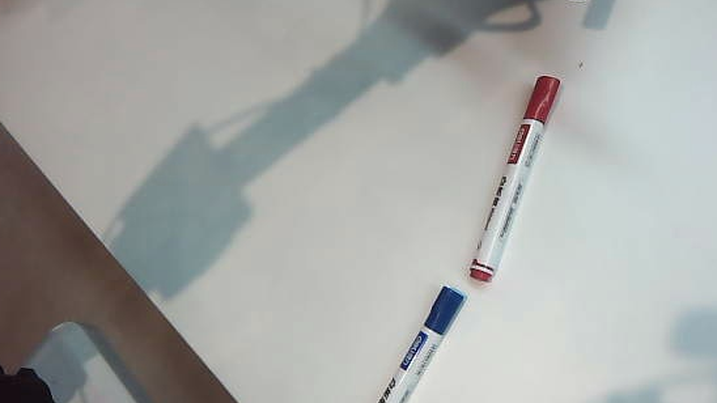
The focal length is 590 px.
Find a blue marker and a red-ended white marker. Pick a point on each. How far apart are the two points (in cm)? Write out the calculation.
Blue marker: pixel (424, 346), depth ~ 40.5 cm
Red-ended white marker: pixel (512, 185), depth ~ 40.2 cm
Difference across the image ~ 12.4 cm
Depth difference = 40.5 - 40.2 = 0.3 cm
Total distance = sqrt(difference across the image**2 + depth difference**2) = sqrt(12.4**2 + 0.3**2) = 12.4 cm
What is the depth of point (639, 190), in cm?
38.5
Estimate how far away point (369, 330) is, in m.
0.434
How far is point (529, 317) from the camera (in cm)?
39.6
